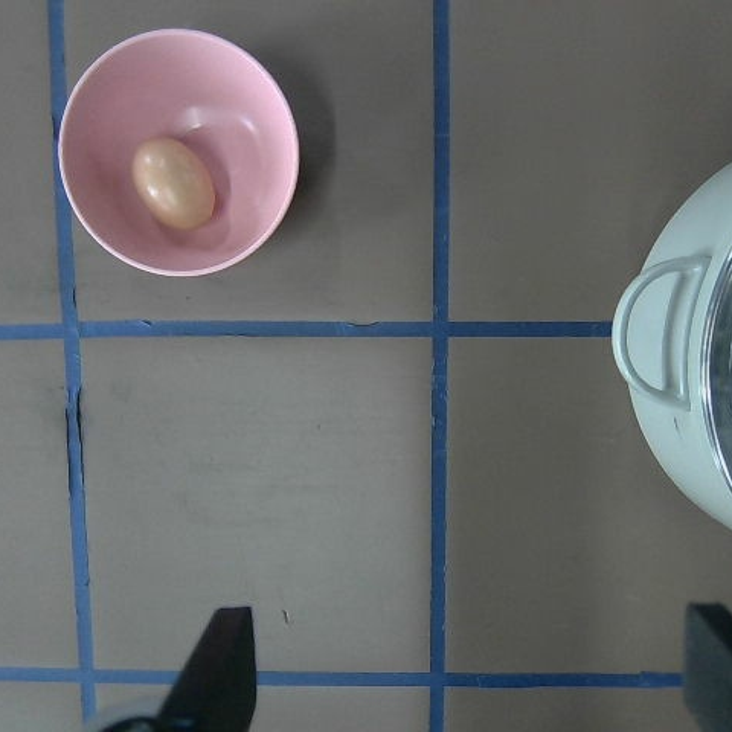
### If I'm the end effector, what's the offset to the egg from my fingertips? (in mm)
151 left; 138 up; 268 forward

